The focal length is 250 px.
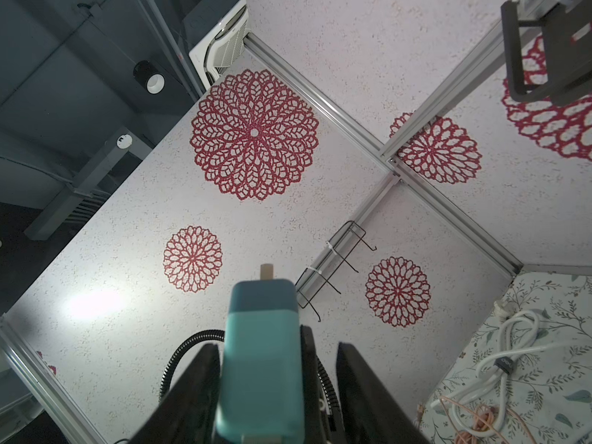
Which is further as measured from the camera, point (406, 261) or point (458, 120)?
point (406, 261)

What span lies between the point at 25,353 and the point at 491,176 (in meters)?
1.203

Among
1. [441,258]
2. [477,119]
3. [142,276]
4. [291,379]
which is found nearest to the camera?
[291,379]

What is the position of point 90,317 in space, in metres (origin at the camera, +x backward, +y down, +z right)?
(-0.640, 0.244, -0.564)

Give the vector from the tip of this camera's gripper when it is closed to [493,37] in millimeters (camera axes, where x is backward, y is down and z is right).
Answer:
(-232, -266, 254)

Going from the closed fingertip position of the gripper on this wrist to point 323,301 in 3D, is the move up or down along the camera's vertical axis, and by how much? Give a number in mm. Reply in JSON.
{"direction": "down", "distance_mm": 150}

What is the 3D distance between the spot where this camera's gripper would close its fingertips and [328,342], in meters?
0.632

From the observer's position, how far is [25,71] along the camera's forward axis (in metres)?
1.634

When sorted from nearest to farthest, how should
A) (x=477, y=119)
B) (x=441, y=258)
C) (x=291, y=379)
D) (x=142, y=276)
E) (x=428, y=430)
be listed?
1. (x=291, y=379)
2. (x=477, y=119)
3. (x=428, y=430)
4. (x=142, y=276)
5. (x=441, y=258)

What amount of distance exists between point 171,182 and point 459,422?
815 mm

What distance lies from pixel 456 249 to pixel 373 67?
19.48 inches

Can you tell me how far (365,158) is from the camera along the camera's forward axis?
72.8cm

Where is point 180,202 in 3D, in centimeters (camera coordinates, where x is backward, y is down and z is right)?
(-68.5, -5.1, -33.1)

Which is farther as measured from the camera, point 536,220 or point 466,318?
point 466,318

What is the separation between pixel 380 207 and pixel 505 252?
1.075 feet

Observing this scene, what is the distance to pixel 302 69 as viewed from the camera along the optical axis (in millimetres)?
698

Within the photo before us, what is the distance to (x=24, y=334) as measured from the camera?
0.628m

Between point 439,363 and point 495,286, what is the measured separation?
24.3 cm

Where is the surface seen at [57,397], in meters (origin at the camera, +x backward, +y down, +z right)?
(-0.607, 0.428, -0.624)

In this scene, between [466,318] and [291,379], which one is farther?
[466,318]

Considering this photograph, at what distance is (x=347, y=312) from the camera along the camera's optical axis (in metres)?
0.681

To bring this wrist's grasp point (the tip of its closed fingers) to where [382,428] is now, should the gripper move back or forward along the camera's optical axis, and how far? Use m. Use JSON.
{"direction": "back", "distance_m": 0.035}

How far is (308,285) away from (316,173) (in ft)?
0.951

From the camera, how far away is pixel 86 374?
62.4 centimetres

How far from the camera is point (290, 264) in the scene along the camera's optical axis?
685 mm

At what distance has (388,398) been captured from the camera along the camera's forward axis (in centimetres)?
7.2

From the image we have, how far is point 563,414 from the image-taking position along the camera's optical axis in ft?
1.301
